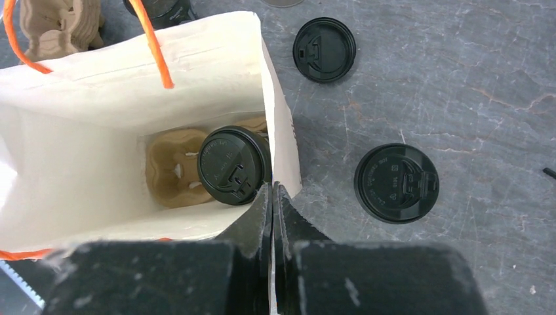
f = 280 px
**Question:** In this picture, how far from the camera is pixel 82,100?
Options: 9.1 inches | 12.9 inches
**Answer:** 9.1 inches

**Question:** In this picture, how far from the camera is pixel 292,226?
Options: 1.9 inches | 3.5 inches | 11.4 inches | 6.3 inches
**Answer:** 3.5 inches

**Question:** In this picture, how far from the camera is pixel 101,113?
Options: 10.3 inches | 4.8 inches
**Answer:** 10.3 inches

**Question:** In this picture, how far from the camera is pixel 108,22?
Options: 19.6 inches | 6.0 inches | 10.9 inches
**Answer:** 19.6 inches

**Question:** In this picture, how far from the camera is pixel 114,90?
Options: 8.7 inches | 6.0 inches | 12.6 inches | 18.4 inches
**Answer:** 8.7 inches

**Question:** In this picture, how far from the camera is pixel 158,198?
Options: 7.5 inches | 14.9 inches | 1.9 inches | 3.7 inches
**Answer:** 14.9 inches

